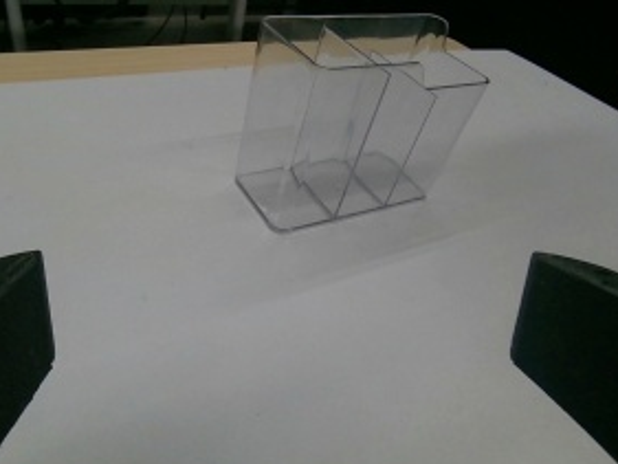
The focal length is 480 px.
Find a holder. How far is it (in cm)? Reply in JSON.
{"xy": [357, 117], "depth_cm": 24.4}
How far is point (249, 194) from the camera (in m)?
0.30
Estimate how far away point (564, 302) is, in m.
0.08
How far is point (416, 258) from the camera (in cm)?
28.7
